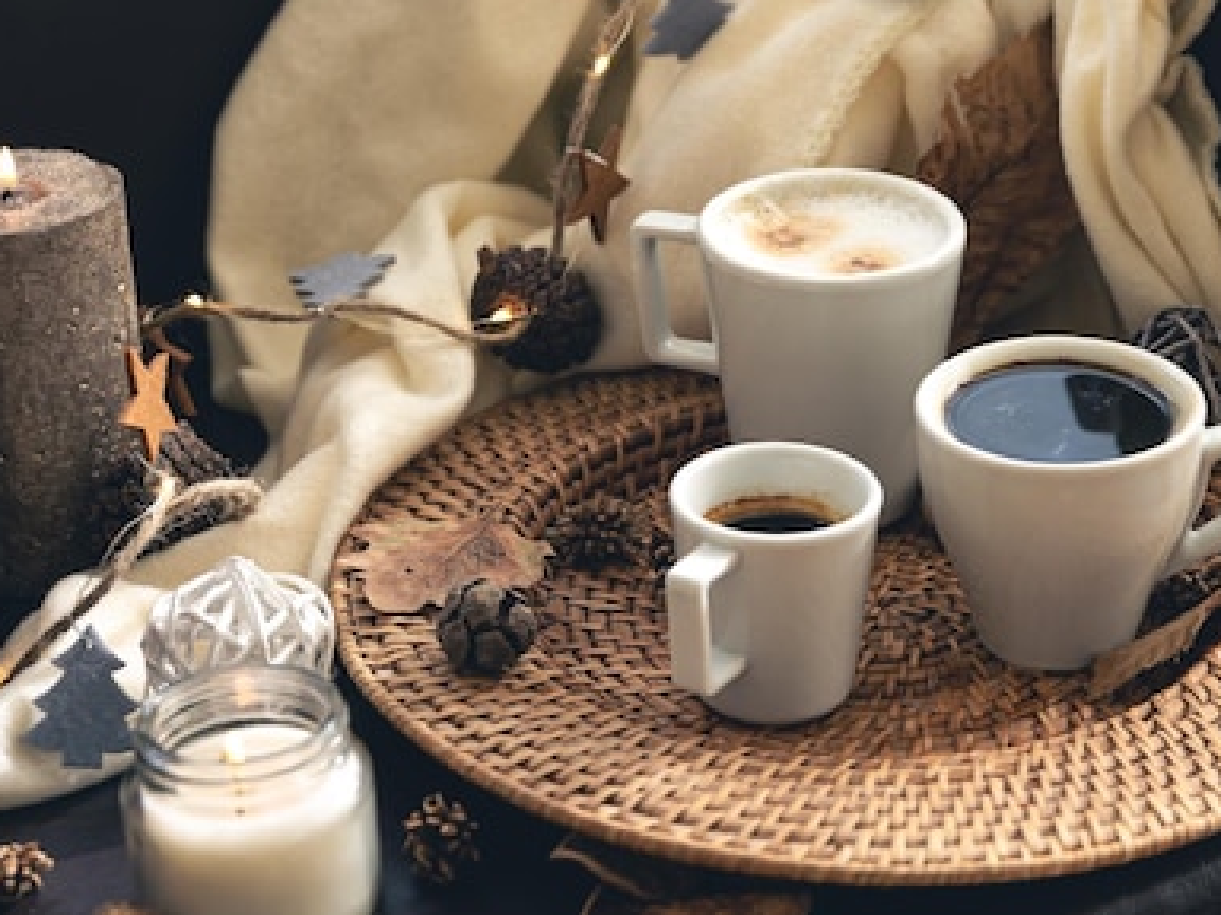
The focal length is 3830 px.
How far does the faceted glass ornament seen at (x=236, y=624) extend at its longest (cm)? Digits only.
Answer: 6
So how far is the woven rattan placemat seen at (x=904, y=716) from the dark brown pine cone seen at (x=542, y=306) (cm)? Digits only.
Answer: 23
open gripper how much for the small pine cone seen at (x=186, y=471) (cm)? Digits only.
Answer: 5
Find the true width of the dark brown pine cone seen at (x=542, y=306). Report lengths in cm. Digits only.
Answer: 4
